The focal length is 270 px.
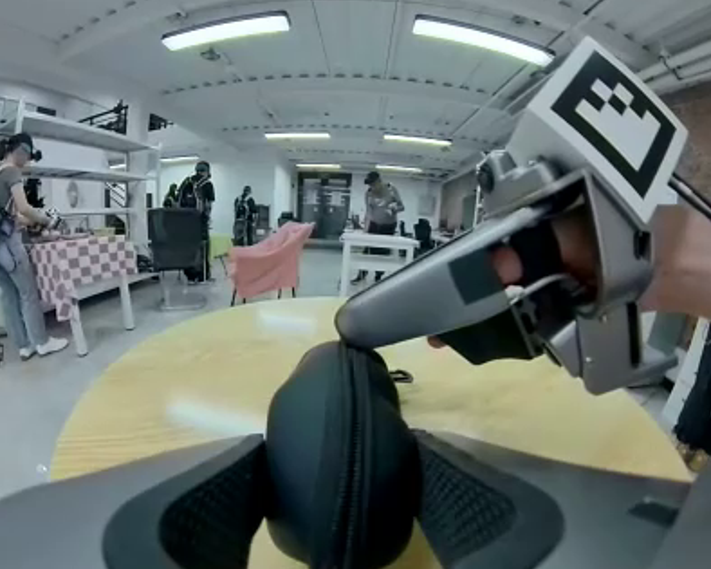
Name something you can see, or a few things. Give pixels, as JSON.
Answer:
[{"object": "case", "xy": [340, 468]}]

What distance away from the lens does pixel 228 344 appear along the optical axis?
1.004ft

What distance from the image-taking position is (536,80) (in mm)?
2559

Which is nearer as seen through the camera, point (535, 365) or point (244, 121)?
point (535, 365)

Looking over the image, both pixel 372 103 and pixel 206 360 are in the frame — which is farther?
pixel 372 103

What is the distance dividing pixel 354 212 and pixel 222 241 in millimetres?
2699

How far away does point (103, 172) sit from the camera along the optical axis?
7.073 feet

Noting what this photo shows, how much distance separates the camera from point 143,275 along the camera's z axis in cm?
293.5

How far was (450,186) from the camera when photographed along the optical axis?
5.61 meters

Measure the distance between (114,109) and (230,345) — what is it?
822.3 cm

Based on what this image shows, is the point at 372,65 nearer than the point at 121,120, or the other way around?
the point at 372,65

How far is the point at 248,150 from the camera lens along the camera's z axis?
16.386 ft

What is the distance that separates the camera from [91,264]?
1367 mm

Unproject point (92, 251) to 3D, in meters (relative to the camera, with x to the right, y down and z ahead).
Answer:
(-1.744, -0.249, 1.381)

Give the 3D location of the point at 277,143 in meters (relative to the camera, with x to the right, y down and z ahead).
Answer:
(-1.510, -2.799, 4.979)

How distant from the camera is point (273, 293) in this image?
298.1 centimetres

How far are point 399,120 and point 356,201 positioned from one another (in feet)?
5.75

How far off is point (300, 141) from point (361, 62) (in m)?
2.46
